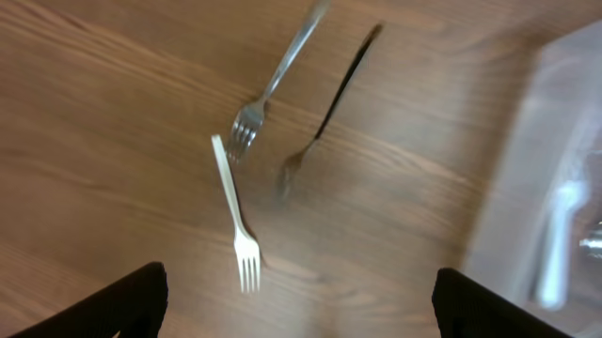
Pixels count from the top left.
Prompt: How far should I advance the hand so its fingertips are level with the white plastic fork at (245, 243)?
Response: 0.197 m

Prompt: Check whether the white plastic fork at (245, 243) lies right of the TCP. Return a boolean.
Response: False

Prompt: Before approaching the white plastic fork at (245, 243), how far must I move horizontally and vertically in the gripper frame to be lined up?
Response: 0.062 m left, then 0.150 m down

